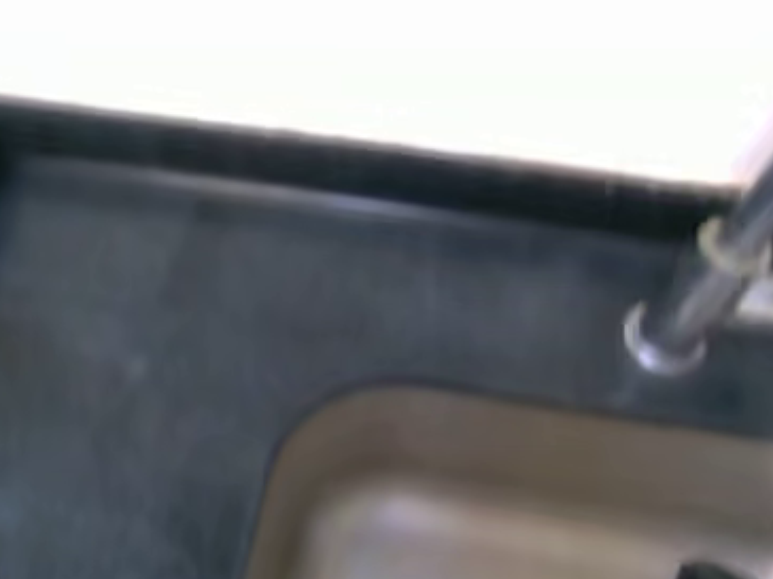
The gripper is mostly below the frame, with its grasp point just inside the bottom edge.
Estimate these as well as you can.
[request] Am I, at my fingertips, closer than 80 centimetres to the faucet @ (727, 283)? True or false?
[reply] true
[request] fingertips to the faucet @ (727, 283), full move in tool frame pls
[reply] right 20.0 centimetres; down 7.0 centimetres; forward 26.0 centimetres
